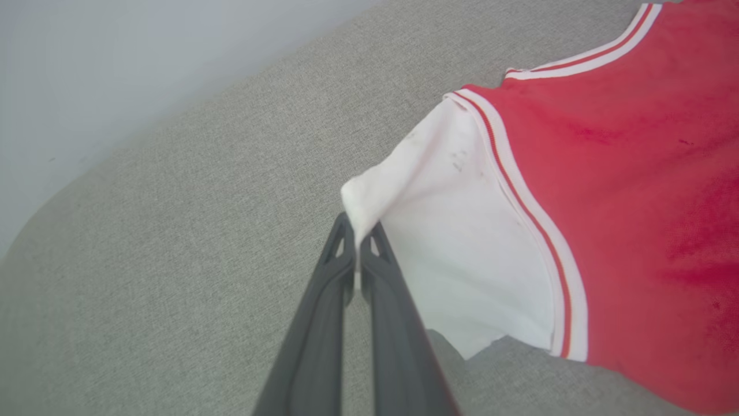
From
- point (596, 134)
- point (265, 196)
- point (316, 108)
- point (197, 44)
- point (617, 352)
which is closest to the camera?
point (617, 352)

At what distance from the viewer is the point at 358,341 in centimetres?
17.4

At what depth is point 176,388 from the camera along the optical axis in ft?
0.605

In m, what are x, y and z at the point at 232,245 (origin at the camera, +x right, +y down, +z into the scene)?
(-0.104, 0.035, 0.213)

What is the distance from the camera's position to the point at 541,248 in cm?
15.8

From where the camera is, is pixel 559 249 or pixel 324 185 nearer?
pixel 559 249

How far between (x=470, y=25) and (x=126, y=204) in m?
0.357

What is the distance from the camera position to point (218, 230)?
0.220 meters

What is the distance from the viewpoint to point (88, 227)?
254mm

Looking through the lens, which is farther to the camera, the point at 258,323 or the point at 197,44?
the point at 197,44

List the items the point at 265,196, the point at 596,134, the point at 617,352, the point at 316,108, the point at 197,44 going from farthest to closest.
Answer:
the point at 197,44 > the point at 316,108 > the point at 265,196 > the point at 596,134 > the point at 617,352

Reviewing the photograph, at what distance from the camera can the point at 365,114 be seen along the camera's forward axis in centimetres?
23.6

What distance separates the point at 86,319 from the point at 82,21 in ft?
1.038

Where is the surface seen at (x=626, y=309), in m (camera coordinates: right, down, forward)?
(0.140, 0.060, 0.147)

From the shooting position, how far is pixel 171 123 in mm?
294

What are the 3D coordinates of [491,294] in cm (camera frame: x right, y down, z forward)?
(6.8, 5.3, 15.6)

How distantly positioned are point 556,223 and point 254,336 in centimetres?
20.3

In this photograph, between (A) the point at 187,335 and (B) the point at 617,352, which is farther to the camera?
(A) the point at 187,335

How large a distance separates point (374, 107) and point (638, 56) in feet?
0.676

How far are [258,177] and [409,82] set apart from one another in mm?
150

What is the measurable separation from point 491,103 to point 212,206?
0.227m

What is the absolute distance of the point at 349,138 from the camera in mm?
230

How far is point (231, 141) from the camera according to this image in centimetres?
25.6
